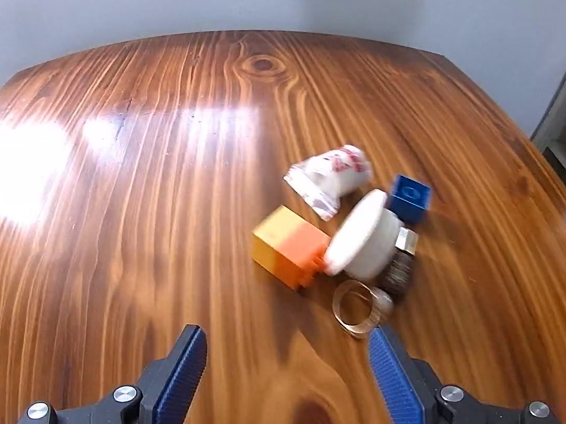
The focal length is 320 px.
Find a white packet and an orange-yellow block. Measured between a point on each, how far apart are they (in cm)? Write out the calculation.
White packet: pixel (328, 176), depth ≈ 23.8 cm
Orange-yellow block: pixel (287, 248), depth ≈ 19.8 cm
Offset in the image plane ≈ 6.3 cm
Depth offset = 23.8 - 19.8 = 4.0 cm
Total distance = sqrt(offset in the image plane^2 + depth offset^2) = sqrt(6.3^2 + 4.0^2) = 7.5 cm
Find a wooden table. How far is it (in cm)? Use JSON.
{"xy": [92, 233], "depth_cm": 22.8}
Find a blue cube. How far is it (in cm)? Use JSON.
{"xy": [410, 198], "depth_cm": 25.2}
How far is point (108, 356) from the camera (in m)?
0.176
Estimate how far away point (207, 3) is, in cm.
49.7
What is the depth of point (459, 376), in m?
0.189
